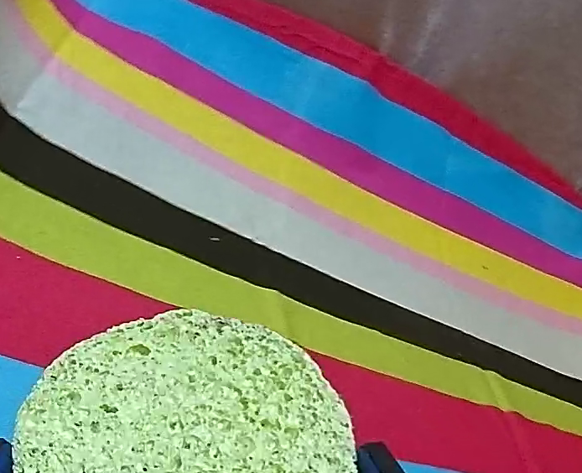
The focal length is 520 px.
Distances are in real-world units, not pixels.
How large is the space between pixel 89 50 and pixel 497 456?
1.362 feet

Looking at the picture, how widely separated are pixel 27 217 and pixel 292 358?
7.57 inches

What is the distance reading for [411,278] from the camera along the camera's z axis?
17.26 inches

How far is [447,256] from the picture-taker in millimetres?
495

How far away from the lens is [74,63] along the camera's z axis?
1.135ft

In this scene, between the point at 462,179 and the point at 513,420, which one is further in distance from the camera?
the point at 462,179

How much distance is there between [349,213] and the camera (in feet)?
1.476

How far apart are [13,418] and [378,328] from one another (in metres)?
0.251

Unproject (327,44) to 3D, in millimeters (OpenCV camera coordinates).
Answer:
(42, -189, 490)

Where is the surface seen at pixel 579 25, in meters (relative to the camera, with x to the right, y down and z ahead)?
(0.338, -0.245, 0.491)

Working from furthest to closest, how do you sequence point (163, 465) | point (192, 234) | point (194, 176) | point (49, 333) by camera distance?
point (194, 176) > point (192, 234) > point (49, 333) > point (163, 465)

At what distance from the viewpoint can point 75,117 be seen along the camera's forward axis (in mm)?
318

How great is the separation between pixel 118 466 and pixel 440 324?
35.5 centimetres

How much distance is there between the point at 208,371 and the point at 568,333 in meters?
0.534

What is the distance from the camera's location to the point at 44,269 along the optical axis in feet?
0.769

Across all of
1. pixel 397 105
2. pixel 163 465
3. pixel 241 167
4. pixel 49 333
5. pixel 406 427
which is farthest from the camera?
pixel 397 105

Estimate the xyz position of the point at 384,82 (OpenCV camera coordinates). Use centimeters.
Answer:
(10.0, -15.7, 51.2)

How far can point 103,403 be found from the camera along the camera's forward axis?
0.104m

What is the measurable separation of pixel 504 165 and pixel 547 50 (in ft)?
0.479

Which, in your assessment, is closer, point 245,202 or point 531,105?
point 245,202

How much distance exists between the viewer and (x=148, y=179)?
333mm

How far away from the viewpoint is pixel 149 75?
15.63 inches

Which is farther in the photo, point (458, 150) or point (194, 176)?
point (458, 150)
